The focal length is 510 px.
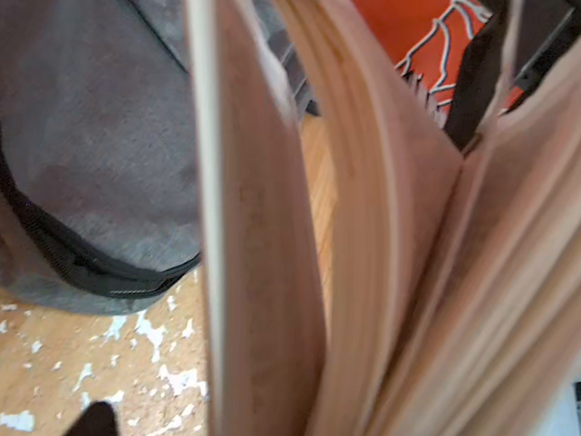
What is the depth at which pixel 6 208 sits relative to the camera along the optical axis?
0.253 m

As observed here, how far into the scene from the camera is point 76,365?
1.093 ft

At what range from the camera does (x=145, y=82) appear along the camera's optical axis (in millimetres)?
405

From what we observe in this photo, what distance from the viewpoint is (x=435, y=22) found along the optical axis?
795mm

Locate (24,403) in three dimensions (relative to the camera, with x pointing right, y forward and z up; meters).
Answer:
(-0.153, 0.307, -0.097)

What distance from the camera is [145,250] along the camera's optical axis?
1.052 feet

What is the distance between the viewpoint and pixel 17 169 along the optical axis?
0.267 m

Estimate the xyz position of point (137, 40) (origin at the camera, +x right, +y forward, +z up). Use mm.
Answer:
(-130, 413, 142)

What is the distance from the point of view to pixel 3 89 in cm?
24.6

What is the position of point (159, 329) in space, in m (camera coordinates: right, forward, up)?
(-0.095, 0.381, -0.072)

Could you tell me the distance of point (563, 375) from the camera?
0.066m

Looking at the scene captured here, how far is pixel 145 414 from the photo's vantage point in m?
0.358
